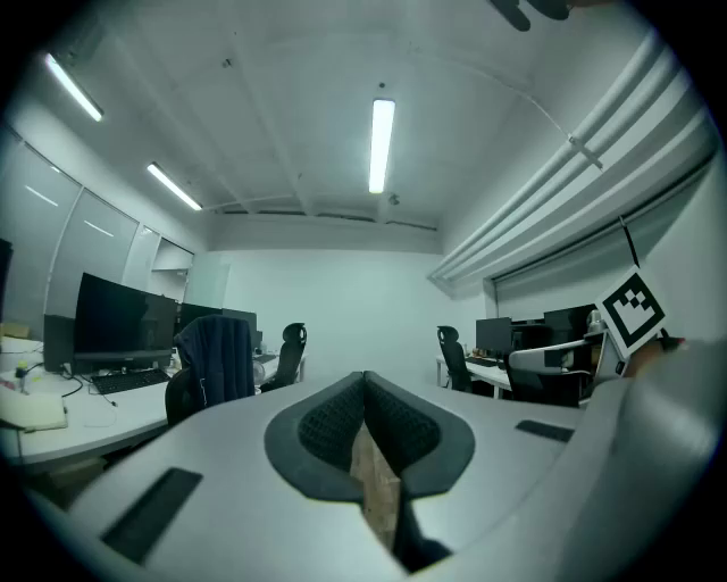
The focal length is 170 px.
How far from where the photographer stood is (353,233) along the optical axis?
12.323 feet

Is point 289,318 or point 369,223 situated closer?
point 289,318

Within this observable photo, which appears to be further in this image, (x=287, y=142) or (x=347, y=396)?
(x=287, y=142)

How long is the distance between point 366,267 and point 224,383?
3250 mm

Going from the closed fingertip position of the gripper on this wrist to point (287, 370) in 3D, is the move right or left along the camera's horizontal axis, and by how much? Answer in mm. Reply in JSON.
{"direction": "left", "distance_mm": 635}

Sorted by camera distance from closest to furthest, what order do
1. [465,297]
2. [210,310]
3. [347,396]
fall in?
[347,396]
[210,310]
[465,297]

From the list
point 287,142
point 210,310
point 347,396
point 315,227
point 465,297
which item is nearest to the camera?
point 347,396

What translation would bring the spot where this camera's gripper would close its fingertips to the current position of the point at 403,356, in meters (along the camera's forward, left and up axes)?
(3.049, -0.774, -1.297)

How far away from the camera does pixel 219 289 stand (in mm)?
3166

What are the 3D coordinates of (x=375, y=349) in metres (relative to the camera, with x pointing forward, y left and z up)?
(3.160, -0.228, -1.195)

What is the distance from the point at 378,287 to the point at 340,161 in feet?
7.83

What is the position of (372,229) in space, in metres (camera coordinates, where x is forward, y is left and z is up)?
(3.824, -0.196, 1.321)

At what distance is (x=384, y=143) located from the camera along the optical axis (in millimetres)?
1556

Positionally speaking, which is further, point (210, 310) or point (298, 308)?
point (298, 308)

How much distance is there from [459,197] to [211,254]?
18.664 feet

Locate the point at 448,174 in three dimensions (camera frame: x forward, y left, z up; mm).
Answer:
(2504, -1465, 1945)

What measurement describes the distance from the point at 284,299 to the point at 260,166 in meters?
2.58

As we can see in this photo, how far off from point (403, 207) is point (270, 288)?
3.27 meters

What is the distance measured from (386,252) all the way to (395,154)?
1.94 m

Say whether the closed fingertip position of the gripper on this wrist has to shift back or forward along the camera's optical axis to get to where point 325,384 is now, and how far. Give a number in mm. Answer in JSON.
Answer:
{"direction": "back", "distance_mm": 25}

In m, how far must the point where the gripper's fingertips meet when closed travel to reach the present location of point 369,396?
0.02

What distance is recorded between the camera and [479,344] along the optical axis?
1.83 meters

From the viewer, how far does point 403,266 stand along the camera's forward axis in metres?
3.63

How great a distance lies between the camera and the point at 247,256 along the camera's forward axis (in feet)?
11.34

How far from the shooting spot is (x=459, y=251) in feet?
7.86

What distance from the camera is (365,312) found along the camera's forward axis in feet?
10.91

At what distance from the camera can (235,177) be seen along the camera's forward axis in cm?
264.4
